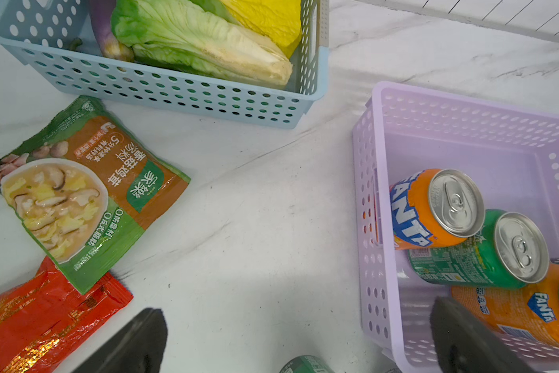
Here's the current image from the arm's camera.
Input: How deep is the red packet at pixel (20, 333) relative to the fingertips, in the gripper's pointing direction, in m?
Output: 0.067
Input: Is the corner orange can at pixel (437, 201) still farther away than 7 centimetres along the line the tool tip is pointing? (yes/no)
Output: Yes.
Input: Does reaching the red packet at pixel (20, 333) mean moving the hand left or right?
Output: left
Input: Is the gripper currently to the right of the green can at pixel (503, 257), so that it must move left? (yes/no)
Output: No.
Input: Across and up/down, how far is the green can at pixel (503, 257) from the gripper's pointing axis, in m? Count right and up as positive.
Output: (+0.178, -0.072)
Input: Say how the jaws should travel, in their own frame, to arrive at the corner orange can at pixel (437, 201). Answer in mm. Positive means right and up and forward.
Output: (+126, -35, +120)
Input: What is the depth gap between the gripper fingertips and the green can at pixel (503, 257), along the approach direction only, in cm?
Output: 9.9
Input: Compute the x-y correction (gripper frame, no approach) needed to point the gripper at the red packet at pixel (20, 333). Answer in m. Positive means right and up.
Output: (-0.204, -0.113)
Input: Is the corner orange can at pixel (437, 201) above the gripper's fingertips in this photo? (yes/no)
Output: Yes.
